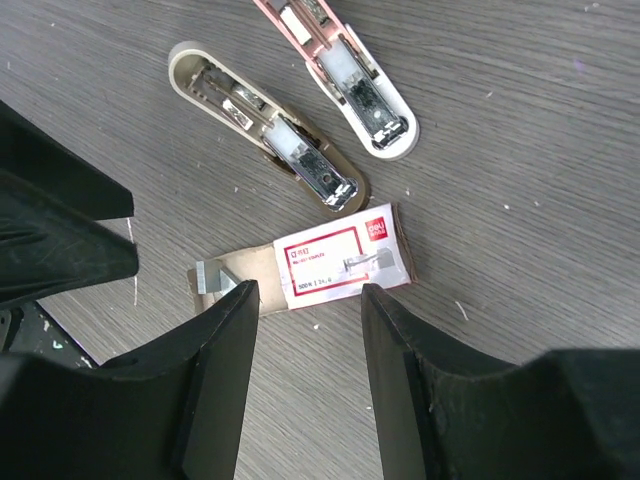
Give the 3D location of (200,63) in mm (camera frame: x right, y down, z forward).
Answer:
(-50, -80, 172)

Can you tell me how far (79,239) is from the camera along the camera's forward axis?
0.141 m

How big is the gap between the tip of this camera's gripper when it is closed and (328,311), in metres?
0.065

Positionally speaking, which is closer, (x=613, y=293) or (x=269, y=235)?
(x=613, y=293)

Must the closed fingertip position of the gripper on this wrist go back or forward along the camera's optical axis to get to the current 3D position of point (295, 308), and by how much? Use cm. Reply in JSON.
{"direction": "forward", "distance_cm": 5.7}

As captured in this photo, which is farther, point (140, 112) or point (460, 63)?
point (140, 112)

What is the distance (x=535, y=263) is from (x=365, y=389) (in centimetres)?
10.2

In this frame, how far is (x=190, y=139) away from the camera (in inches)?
10.04

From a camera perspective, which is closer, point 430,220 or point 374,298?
point 374,298

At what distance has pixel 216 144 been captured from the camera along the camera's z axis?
245 millimetres

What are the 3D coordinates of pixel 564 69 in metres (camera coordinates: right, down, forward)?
(0.104, -0.073, 0.162)

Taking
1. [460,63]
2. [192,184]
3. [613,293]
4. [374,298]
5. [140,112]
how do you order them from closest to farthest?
[374,298]
[613,293]
[460,63]
[192,184]
[140,112]

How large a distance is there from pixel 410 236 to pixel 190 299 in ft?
0.485

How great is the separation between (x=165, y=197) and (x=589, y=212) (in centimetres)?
23.9

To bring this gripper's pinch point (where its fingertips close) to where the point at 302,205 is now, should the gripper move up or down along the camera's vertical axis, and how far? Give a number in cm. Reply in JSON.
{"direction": "up", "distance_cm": 3.9}

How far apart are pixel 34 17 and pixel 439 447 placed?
0.438 m

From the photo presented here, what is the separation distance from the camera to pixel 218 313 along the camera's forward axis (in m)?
0.109

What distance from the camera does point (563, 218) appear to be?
0.163 m

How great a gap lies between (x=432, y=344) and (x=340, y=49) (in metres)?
0.152

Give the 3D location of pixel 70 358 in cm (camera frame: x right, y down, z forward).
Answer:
(-19.6, 9.2, 31.2)

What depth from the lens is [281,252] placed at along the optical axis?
21.1 centimetres

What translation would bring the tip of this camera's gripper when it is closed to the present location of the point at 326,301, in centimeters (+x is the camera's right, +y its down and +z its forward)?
(0.8, 1.1, 4.9)

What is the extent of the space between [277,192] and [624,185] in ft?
0.527

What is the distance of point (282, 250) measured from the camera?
0.210 metres

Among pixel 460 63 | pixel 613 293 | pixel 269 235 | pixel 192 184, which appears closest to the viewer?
pixel 613 293

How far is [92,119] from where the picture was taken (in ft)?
0.983

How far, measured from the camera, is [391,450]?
9.5cm
